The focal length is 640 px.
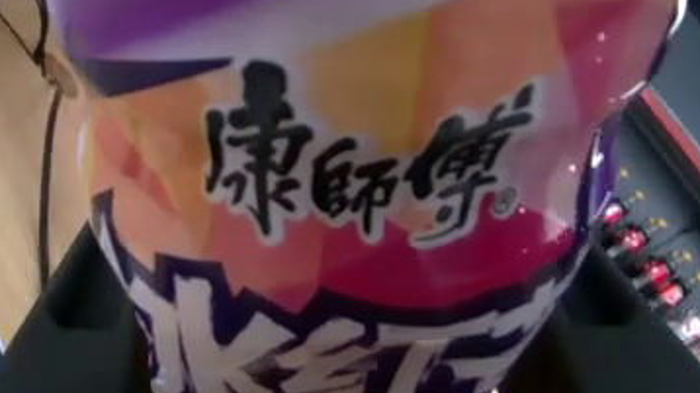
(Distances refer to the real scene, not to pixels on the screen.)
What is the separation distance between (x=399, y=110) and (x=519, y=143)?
1.2 centimetres

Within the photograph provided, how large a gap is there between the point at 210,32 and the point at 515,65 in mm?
25

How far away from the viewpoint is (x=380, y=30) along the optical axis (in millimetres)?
50

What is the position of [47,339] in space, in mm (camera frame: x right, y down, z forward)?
(-37, 18, 75)

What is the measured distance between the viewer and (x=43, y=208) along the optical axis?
31.9 cm

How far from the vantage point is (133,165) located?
0.06 metres

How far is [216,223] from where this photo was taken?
0.193 feet

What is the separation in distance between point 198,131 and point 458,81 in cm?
2.2

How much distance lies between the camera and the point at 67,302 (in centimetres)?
8.2

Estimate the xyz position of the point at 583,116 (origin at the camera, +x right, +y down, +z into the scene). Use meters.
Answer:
(0.020, -0.007, 0.059)

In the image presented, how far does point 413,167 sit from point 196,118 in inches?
0.76

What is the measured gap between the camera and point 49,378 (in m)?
0.07

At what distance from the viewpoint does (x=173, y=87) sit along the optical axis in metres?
0.05

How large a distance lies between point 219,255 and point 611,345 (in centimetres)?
5.0

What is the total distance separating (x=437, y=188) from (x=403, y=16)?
16mm

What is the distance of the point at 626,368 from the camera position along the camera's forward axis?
7.9 cm

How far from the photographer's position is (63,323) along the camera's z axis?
3.11 inches

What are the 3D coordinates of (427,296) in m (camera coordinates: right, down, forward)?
(0.007, 0.010, 0.064)
